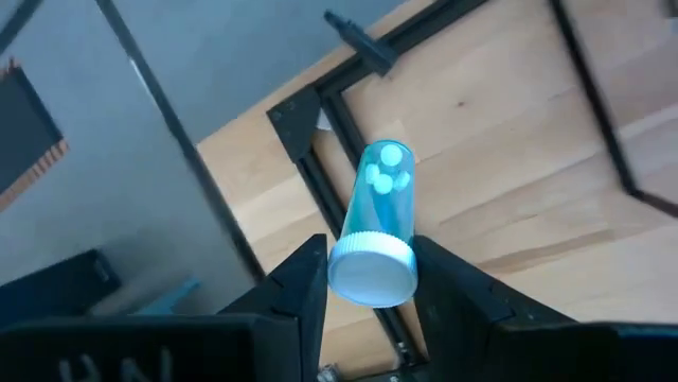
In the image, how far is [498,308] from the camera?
0.062 m

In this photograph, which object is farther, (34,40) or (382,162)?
(34,40)

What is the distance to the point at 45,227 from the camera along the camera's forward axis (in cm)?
196.7

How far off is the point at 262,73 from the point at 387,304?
4.211 ft

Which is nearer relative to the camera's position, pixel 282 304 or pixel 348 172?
pixel 282 304

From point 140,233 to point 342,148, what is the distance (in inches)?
66.97

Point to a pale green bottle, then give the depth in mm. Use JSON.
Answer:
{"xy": [375, 218], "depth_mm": 106}

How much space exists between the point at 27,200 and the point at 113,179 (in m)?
0.770

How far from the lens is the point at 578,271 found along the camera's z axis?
319 millimetres

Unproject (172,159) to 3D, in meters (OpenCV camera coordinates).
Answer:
(-0.748, -0.154, 1.506)

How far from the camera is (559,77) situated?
0.283 meters

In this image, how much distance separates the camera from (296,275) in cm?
7.6

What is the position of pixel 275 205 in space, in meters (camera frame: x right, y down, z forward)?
(-0.077, 0.012, 0.403)

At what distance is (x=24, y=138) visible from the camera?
1832mm

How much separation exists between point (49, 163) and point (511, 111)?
2.286 meters

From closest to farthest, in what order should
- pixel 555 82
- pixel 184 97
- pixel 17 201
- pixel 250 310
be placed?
pixel 250 310 < pixel 555 82 < pixel 184 97 < pixel 17 201

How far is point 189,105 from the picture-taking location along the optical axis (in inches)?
55.31

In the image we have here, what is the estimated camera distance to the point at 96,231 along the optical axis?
1.817 m
